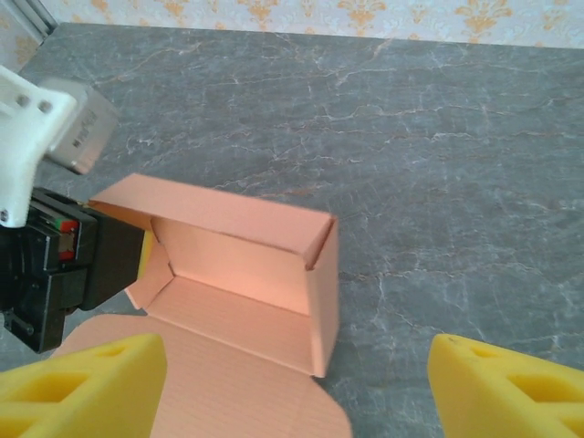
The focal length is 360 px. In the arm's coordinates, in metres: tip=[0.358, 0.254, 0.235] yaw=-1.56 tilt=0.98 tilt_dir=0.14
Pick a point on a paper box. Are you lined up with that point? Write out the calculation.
Paper box: pixel (237, 274)
Where the gripper would land if lowered straight down: (344, 393)
Error right in the picture ≈ -0.068 m
Error up in the picture ≈ 0.076 m
Picture right, in the arm's axes = (cos(yaw), sin(yaw)) = (cos(-1.56), sin(-1.56)) = (0.011, -1.000)
Picture up, in the arm's axes = (-sin(yaw), cos(yaw)) = (1.000, 0.011)
Move = error right × picture right + error up × picture up = -0.068 × (0.011, -1.000) + 0.076 × (1.000, 0.011) = (0.075, 0.069) m
Goal = tip + move = (0.358, 0.254) + (0.075, 0.069) = (0.433, 0.323) m
Distance to move = √(0.075² + 0.069²) = 0.102 m
Lined up (within 0.02 m)? 0.102 ≥ 0.02, so no
